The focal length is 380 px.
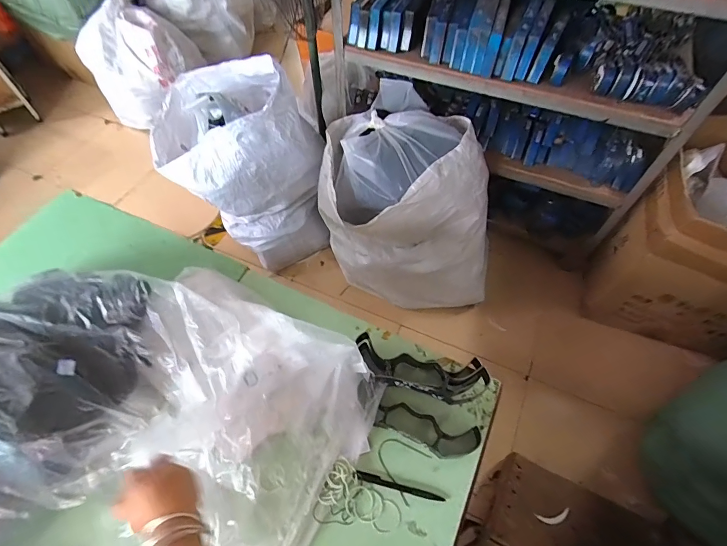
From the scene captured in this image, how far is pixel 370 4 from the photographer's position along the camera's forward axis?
1114mm

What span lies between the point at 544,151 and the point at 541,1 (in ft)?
1.41

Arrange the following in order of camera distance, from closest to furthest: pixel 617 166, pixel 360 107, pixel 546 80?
pixel 546 80 → pixel 617 166 → pixel 360 107

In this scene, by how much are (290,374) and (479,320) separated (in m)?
1.01

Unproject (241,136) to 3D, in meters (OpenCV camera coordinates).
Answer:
(-0.391, -0.440, 1.234)

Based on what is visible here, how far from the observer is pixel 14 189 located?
188.1 cm

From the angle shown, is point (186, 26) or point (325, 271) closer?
point (325, 271)

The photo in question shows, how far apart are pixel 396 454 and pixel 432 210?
0.81 metres

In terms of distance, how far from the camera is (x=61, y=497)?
0.53m

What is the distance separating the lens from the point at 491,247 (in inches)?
60.56

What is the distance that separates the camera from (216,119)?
4.213 feet

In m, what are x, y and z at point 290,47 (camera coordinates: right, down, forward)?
(-0.397, -1.221, 2.076)

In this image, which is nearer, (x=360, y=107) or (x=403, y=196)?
(x=403, y=196)

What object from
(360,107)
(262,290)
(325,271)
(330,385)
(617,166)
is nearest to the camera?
(330,385)

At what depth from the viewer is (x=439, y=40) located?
1085mm

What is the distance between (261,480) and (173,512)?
200mm

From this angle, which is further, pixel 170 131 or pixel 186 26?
pixel 186 26

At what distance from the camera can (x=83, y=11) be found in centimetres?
180.1

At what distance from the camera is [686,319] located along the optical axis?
3.927 feet

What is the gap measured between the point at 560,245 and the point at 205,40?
2.10 meters

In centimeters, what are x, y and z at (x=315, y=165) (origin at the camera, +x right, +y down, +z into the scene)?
(-17.8, -39.3, 140.7)

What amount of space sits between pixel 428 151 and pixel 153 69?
1444mm

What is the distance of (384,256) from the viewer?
1.39m
